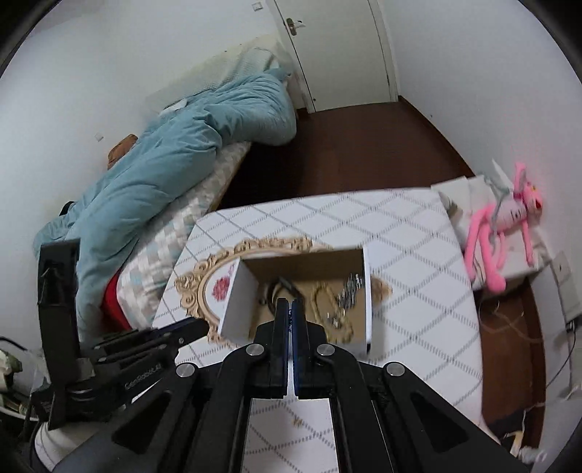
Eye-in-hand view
what is distance of the point at (284,344) to the camera Answer: 89 mm.
Next: depth of the point at (382,115) minus depth of the point at (167,359). Answer: 1444 mm.
In this photo, does the point at (238,251) lie less than 200 mm from the point the shot was taken from? Return a boolean. Answer: False
What distance is the point at (473,325) from the camera at? Answer: 213 mm.
Measure the straight-line distance from the point at (418,334) to the point at (238,251). Answer: 343 mm.
Any idea how far the point at (284,344) is from the point at (382,115)? Answer: 2036 mm.
From this vantage point, how far off is the point at (224,166)? Answer: 735 mm.
Give an estimate of the distance between the point at (167,359) and the point at (224,166). Answer: 731 mm.
